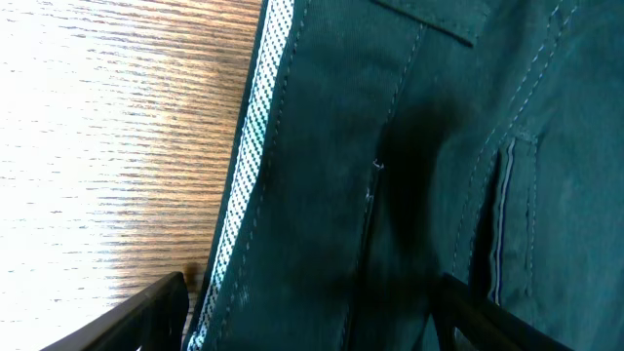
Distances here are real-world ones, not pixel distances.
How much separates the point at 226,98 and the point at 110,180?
42 millimetres

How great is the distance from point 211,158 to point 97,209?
0.035 meters

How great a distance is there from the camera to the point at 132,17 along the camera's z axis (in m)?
0.086

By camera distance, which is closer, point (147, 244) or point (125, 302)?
point (125, 302)

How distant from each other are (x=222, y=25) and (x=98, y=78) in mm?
38

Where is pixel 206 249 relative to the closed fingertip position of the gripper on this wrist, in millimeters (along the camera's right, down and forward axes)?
(-35, -9, 10)

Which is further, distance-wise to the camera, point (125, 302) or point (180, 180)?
point (180, 180)

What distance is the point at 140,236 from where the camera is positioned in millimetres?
98

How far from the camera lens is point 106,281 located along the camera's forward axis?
0.097 m

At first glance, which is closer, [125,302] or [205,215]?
[125,302]

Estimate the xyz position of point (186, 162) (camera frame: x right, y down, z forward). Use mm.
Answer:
(-39, -4, 98)

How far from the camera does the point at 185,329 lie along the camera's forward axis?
10.2 cm

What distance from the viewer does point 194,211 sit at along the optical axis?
0.102m

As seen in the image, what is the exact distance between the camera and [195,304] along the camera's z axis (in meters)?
0.106

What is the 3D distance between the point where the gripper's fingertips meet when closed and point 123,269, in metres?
0.058

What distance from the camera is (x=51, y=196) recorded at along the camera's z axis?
8.8 centimetres

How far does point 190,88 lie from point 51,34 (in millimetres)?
35

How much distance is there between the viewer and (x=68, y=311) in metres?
0.095

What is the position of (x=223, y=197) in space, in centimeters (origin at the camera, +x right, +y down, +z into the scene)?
(-2.8, 0.7, 9.9)

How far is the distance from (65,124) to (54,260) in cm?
4.0

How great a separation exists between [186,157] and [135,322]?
4.8 centimetres

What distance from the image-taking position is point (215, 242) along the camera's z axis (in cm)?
10.0

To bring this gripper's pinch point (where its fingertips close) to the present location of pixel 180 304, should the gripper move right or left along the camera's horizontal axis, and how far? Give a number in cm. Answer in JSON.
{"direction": "left", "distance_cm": 3.7}

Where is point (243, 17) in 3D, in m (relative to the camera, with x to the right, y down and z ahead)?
(-0.021, -0.048, 0.095)
